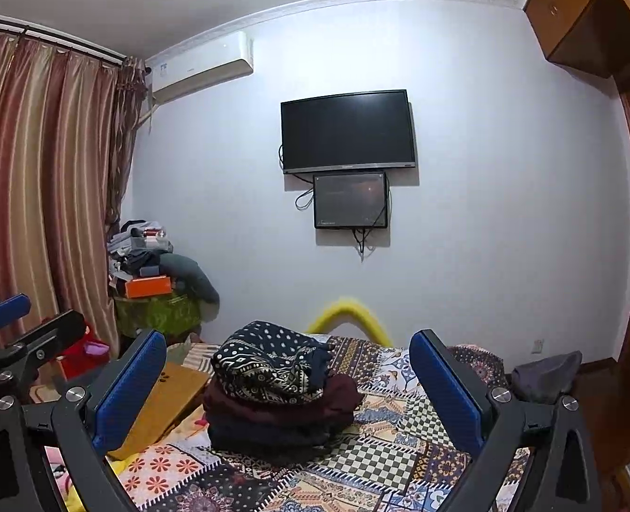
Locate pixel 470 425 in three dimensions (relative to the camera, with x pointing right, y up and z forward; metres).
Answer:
(0.054, -0.056, 0.074)

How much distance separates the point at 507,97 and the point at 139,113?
270.1 centimetres

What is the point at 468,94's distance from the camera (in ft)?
4.202

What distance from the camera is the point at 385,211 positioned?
4.717ft

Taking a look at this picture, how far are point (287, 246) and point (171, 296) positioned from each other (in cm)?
77.1

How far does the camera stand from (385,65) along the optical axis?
138.1 centimetres

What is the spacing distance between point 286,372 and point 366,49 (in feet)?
5.771

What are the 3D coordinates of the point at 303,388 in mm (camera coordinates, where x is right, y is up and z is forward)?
(-14, -195, 391)

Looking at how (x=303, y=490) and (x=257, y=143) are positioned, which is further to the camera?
(x=257, y=143)

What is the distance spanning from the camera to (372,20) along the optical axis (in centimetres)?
134.1

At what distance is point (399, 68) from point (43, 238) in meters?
2.348

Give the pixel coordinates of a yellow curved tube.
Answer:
(348, 309)

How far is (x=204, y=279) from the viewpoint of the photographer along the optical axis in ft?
5.675

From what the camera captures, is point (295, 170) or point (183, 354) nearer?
point (183, 354)

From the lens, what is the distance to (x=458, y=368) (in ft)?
0.316

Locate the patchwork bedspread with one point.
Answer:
(294, 504)

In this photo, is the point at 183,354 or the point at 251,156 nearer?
the point at 183,354

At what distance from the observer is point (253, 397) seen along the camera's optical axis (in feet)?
1.340

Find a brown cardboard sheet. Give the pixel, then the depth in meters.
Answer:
(163, 401), 0.732 meters

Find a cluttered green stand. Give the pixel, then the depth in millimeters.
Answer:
(158,302), 1480 millimeters

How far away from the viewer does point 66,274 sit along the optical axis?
1307 millimetres
